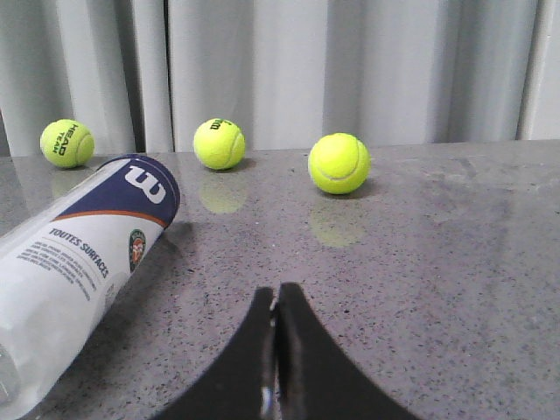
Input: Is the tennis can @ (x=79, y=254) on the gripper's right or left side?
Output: left
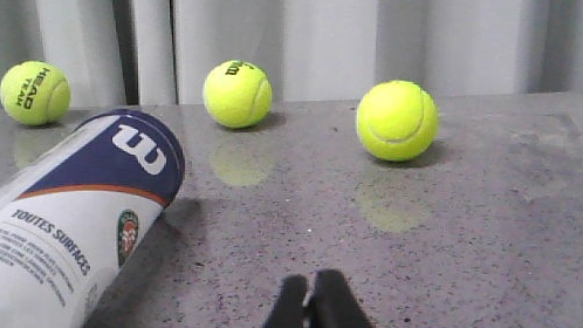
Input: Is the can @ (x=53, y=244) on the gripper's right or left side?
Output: left
